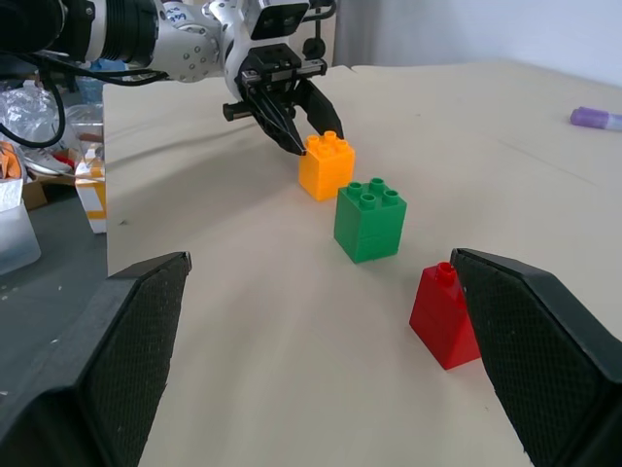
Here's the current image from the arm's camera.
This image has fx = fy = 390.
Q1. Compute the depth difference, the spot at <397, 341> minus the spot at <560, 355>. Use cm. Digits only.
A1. 13.1

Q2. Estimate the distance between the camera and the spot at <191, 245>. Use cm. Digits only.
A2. 25.5

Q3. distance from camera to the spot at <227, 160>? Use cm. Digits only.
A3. 36.0

